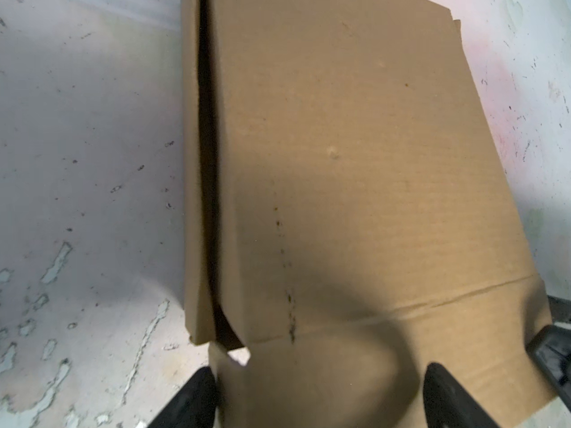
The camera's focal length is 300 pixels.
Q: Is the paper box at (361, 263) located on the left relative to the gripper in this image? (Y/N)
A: N
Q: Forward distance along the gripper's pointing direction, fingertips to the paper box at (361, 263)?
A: 2.1 centimeters
